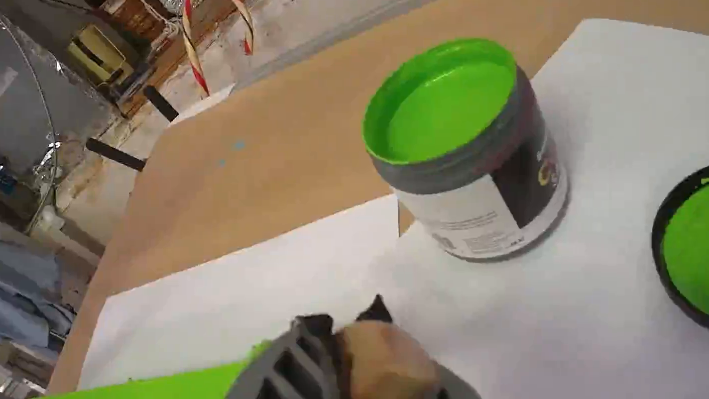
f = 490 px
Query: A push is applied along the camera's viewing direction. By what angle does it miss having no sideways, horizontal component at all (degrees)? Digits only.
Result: 49
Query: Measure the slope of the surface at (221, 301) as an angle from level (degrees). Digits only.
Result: 2
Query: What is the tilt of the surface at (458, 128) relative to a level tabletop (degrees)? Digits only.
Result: 17
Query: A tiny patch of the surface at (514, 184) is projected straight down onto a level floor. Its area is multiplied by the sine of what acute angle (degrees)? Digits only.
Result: 2
